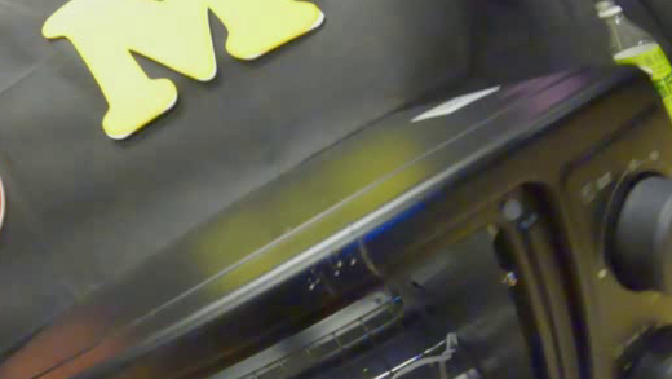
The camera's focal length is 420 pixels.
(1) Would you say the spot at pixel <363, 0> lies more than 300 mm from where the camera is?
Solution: yep
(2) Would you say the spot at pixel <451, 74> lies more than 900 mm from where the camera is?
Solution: nope
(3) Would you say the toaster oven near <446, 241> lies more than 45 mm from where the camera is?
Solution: yep
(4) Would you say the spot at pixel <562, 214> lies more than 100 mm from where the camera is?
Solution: nope
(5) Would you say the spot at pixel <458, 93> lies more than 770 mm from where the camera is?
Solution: nope
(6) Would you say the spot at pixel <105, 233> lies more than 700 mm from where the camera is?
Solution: nope
